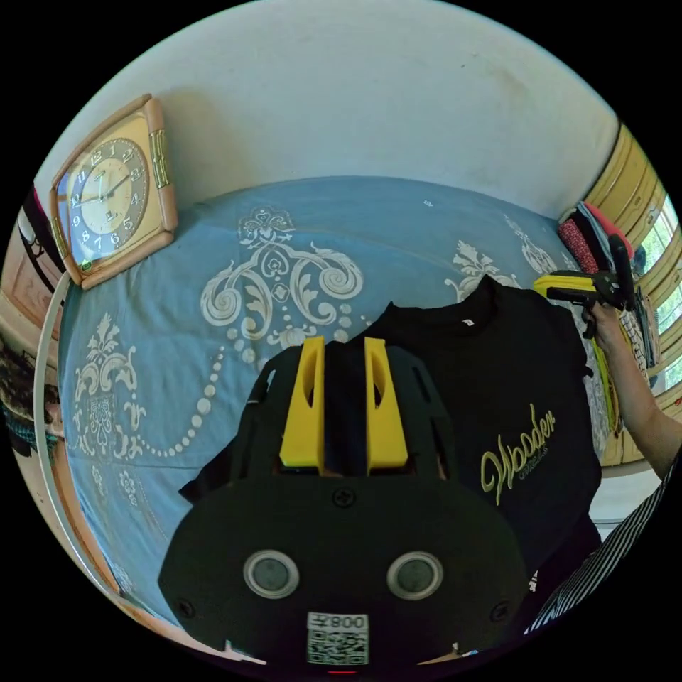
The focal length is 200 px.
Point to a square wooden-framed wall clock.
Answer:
[114, 191]

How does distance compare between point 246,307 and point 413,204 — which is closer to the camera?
point 246,307

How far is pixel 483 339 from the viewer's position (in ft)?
0.911

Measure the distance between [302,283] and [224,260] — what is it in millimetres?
155

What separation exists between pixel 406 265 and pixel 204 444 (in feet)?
1.324

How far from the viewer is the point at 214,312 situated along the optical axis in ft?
0.831

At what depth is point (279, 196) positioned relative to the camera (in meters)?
0.370

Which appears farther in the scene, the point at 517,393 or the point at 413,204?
the point at 413,204

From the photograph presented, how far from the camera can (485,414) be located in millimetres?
233

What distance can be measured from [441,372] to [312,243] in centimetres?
29.3

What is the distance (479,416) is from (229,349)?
1.169ft

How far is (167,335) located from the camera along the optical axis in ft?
0.758

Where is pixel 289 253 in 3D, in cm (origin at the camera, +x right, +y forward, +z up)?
(-9.2, 30.4, 15.5)

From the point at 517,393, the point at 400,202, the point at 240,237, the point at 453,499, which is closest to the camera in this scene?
the point at 453,499

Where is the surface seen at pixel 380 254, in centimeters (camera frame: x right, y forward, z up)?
(6.3, 32.3, 16.1)

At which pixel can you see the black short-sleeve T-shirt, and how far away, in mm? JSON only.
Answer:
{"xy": [496, 398], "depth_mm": 244}

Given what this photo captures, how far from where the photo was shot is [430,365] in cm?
25.1

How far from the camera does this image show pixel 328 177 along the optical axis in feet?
1.386

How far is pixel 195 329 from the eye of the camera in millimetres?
240
